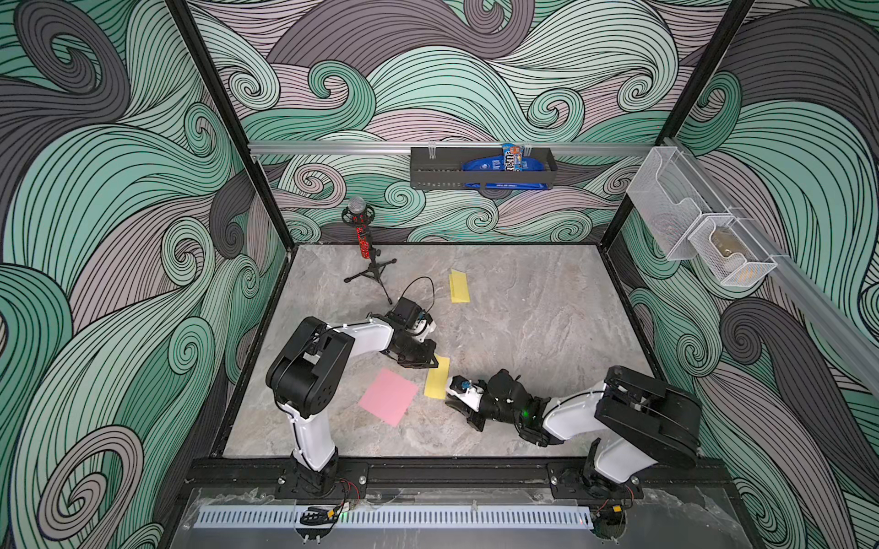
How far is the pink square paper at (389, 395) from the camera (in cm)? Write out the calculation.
Opposite edges: (369, 383), (409, 407)
Actual size ≈ 12.4 cm
Apparent size = √((409 - 369)² + (407 - 383)²) = 47 px
Focal length ≈ 330 px
Distance = focal length × actual size / apparent size = 330 × 12.4 / 47 = 87.1 cm
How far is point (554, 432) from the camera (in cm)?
62.4
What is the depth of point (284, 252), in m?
1.268
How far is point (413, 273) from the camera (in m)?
1.150
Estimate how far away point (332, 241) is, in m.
1.278
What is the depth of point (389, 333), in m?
0.691
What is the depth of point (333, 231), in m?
1.263
